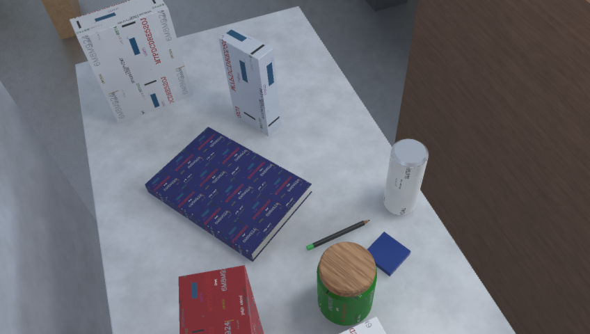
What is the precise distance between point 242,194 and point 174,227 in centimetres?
12.2

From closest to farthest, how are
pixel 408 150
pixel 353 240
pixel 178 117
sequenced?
pixel 408 150
pixel 353 240
pixel 178 117

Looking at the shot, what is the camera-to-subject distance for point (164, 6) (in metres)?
0.84

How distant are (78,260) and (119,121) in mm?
438

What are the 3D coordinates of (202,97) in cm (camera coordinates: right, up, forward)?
(-18.6, 13.9, 99.3)

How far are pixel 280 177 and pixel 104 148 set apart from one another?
13.63 inches

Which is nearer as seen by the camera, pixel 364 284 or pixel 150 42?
pixel 364 284

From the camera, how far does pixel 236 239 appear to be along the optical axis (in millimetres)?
759

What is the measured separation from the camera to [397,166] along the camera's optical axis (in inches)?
27.82

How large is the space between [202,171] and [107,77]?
242 mm

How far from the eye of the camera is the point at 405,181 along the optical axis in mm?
722

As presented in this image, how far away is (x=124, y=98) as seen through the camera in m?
0.92

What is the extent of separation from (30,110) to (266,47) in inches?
77.81

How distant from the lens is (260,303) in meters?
0.72

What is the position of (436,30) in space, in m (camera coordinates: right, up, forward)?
(0.364, 0.351, 1.266)

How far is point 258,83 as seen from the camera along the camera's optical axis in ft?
2.69

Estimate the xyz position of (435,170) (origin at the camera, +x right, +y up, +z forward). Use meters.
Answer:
(0.433, -0.012, 1.516)

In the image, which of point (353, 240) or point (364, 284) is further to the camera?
point (353, 240)

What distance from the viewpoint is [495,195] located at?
1245 millimetres

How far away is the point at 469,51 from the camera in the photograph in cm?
115.7

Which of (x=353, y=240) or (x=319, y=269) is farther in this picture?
(x=353, y=240)

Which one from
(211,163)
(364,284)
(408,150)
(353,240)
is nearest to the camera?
(364,284)

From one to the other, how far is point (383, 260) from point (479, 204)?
695 mm
